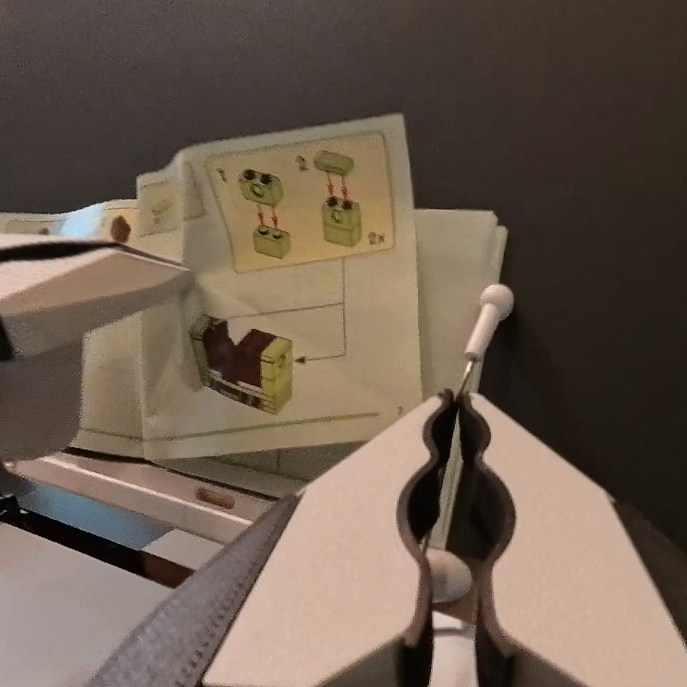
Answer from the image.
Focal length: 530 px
> Could you figure out which of the point at x=581, y=595 and the point at x=484, y=567 is farther away? Use a full sentence.
Of the pair the point at x=581, y=595 and the point at x=484, y=567, the one farther out is the point at x=484, y=567.
> For this image, is the camera closer to the point at x=493, y=668 or not, when compared with the point at x=323, y=282?
yes
> Say how far the point at x=111, y=180 is from the point at x=493, y=668. Use a full sentence.
The point at x=111, y=180 and the point at x=493, y=668 are 0.260 m apart.
> Between the point at x=180, y=351 and the point at x=593, y=449, what's closest to the camera? Use a full sentence.
Checking the point at x=180, y=351 against the point at x=593, y=449, the one with less depth is the point at x=593, y=449.
> Please verify whether the lens is less than 0.5 m from the point at x=111, y=180.
yes
